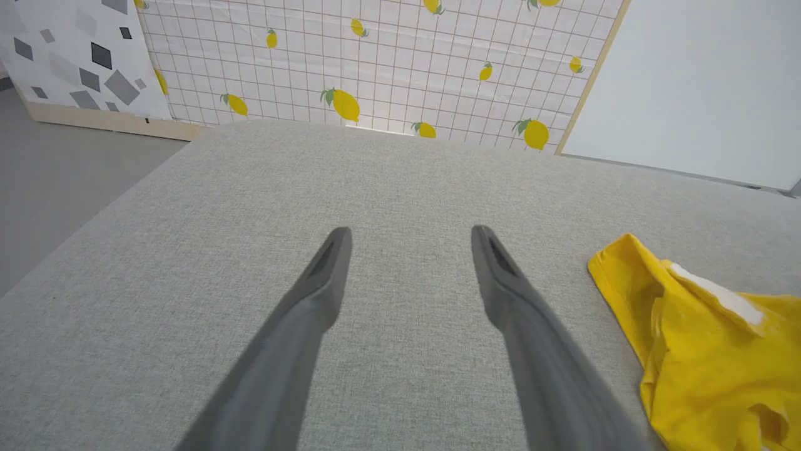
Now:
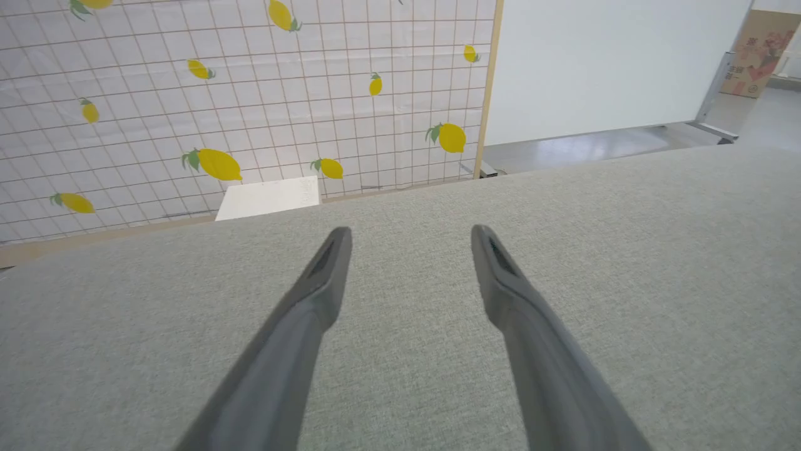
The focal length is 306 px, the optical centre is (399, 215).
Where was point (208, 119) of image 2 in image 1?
[350, 68]
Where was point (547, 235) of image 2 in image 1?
[587, 186]
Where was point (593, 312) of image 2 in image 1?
[597, 221]
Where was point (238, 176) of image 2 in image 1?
[355, 119]
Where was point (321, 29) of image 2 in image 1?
[458, 17]
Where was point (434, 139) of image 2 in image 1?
[520, 131]
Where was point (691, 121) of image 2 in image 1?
[785, 191]
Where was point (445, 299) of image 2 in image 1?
[512, 192]
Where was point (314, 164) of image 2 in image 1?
[415, 125]
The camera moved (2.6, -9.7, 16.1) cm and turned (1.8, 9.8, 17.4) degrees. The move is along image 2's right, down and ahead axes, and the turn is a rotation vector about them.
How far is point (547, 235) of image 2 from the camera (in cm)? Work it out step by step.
In image 1: (587, 186)
Lens distortion: small
With the camera's turn undone = (587, 186) rotated by (-1.8, -9.8, -17.4) degrees = (507, 155)
Shift in y = 155 - 235 = -80 px
Pixels from centre = 155 - 215 = -60 px
Depth = (focal length × move down - pixels from centre × move ahead) / shift = (306 × (-9.7) - (-60) × 16.1) / (-80) = (-2968.2 - (-966)) / (-80) = -2002.2 / (-80) = 25.0 cm
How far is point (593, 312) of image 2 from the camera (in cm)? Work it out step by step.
In image 1: (597, 221)
Lens distortion: small
With the camera's turn undone = (597, 221) rotated by (-1.8, -9.8, -17.4) degrees = (525, 183)
Shift in y = 183 - 312 = -129 px
Pixels from centre = 183 - 215 = -32 px
Depth = (focal length × move down - pixels from centre × move ahead) / shift = (306 × (-9.7) - (-32) × 16.1) / (-129) = (-2968.2 - (-515.2)) / (-129) = -2453 / (-129) = 19.0 cm
